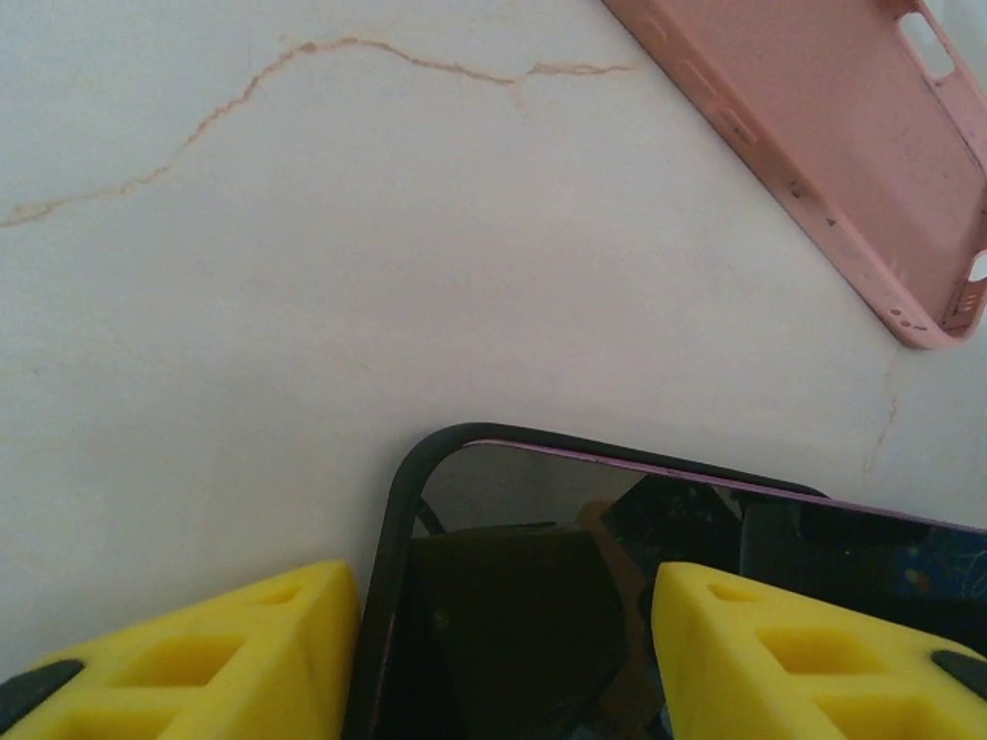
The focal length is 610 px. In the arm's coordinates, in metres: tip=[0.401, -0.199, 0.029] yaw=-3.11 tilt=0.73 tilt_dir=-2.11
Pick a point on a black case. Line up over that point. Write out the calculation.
Black case: pixel (404, 494)
Spot straight below the gripper: (504, 594)
Error right in the image ≈ -0.016 m
Error up in the image ≈ 0.015 m
Image right, in the arm's axes = (cos(yaw), sin(yaw)) = (cos(-3.11), sin(-3.11)) = (-1.000, -0.032)
Image up, in the arm's axes = (-sin(yaw), cos(yaw)) = (0.032, -1.000)
Move = error right × image right + error up × image up = -0.016 × (-1.000, -0.032) + 0.015 × (0.032, -1.000) = (0.016, -0.014) m
New position = tip + move = (0.401, -0.199) + (0.016, -0.014) = (0.417, -0.213) m
Distance to move = √(0.016² + (-0.014)²) = 0.021 m
Lined up before moving (within 0.02 m)? 0.021 ≥ 0.02, so no
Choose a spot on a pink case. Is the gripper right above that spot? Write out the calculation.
Pink case: pixel (818, 139)
Spot straight below the gripper: (504, 594)
Error right in the image ≈ 0.091 m
Error up in the image ≈ 0.099 m
Image right, in the arm's axes = (cos(yaw), sin(yaw)) = (cos(-3.11), sin(-3.11)) = (-1.000, -0.032)
Image up, in the arm's axes = (-sin(yaw), cos(yaw)) = (0.032, -1.000)
Move = error right × image right + error up × image up = 0.091 × (-1.000, -0.032) + 0.099 × (0.032, -1.000) = (-0.088, -0.102) m
New position = tip + move = (0.401, -0.199) + (-0.088, -0.102) = (0.313, -0.301) m
Distance to move = √((-0.088)² + (-0.102)²) = 0.135 m
Lined up (within 0.02 m)? 0.135 ≥ 0.02, so no
